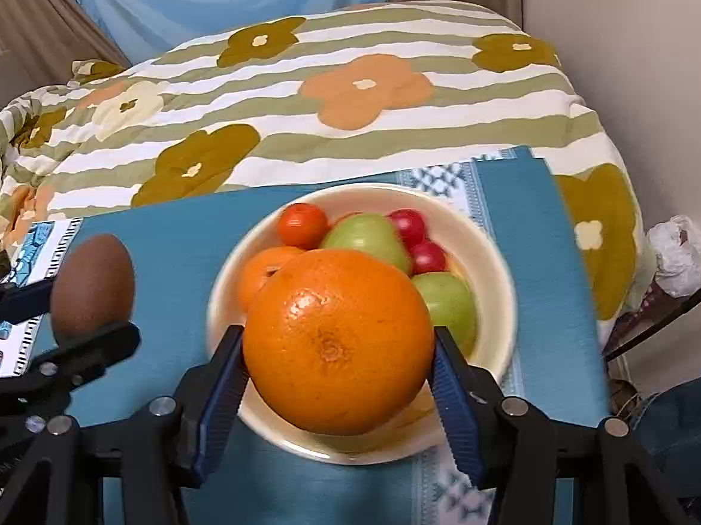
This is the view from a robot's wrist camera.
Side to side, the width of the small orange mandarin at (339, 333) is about 2.2 inches.
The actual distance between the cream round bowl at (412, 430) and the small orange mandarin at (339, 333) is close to 5.2 inches.
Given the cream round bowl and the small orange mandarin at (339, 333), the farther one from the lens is the cream round bowl.
